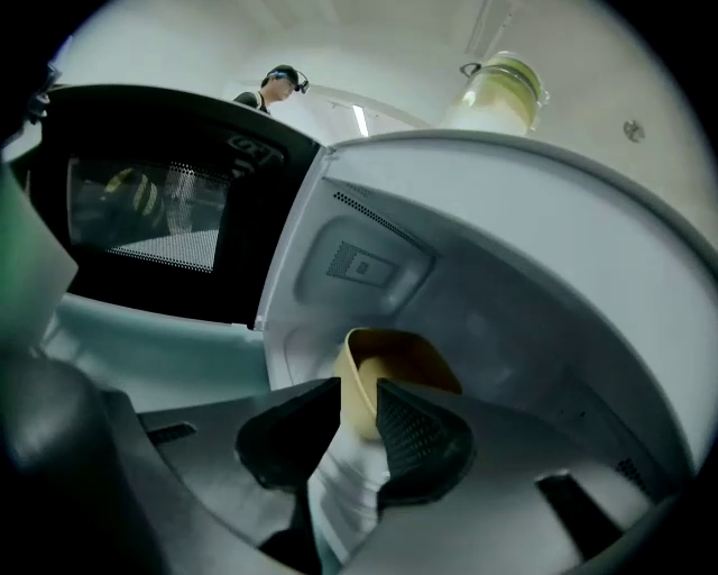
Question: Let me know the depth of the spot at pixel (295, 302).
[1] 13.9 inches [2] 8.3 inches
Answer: 2

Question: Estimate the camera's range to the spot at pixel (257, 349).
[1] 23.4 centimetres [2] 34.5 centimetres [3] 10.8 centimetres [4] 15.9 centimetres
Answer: 1

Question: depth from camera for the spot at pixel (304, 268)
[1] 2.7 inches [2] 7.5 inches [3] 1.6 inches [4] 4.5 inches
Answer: 2

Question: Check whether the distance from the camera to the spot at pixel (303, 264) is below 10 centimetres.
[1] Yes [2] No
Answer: 2

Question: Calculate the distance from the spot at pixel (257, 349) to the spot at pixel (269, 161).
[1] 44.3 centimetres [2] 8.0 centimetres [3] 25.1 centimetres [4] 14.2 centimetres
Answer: 3

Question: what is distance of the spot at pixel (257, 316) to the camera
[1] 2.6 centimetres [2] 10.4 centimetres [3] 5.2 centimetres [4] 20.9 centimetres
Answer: 4

